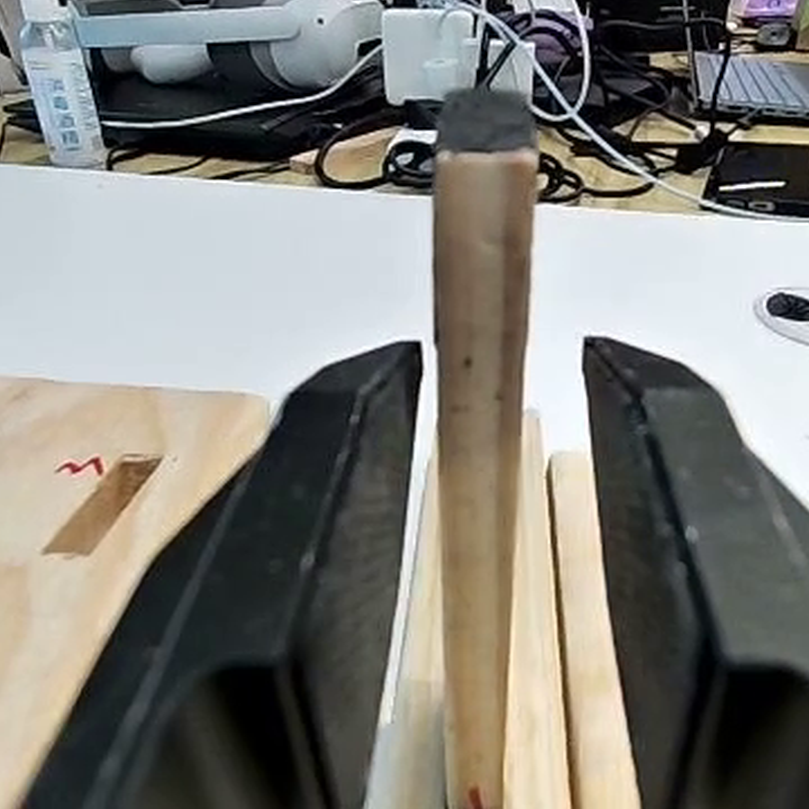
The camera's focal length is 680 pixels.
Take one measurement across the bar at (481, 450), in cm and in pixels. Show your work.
True size ≈ 1.1 cm
Endpoints: (437, 448), (520, 453)
Size in the image = √((520 - 437)² + (453 - 448)²) = 83 px
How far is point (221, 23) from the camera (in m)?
0.58
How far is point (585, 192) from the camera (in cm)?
49.6
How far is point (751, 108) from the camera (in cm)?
70.7
